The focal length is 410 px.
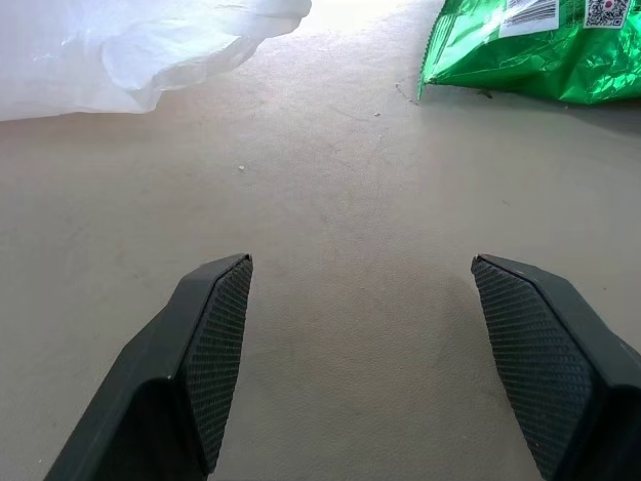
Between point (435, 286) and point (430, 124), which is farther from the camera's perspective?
point (430, 124)

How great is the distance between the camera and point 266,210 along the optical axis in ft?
0.443

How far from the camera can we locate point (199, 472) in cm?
6.8

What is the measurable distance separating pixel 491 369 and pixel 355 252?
0.161 ft

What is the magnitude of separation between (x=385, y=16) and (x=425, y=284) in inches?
7.30

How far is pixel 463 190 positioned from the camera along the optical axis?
141 mm

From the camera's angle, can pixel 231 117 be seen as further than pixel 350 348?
Yes

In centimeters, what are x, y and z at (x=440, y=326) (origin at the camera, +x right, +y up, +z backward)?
(3.2, -2.3, -10.6)

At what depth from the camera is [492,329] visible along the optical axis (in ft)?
0.297

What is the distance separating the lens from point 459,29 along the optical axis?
0.583ft

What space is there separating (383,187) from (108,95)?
108mm

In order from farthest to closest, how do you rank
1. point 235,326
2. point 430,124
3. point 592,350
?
1. point 430,124
2. point 235,326
3. point 592,350

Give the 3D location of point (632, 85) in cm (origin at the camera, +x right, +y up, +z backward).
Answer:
(12.4, 6.2, -15.7)

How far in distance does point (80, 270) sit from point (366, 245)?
0.282ft

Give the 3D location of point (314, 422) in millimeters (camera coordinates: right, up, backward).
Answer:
(-1, -41, -90)

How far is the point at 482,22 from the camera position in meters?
0.173

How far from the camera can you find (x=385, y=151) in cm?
15.6

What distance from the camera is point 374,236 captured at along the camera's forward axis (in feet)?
0.416

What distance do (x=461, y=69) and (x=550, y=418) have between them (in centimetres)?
15.0

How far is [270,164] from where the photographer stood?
5.95 inches

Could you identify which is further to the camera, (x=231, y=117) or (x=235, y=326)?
(x=231, y=117)

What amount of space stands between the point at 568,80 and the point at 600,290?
0.104m

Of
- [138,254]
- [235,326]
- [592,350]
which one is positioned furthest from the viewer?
[138,254]
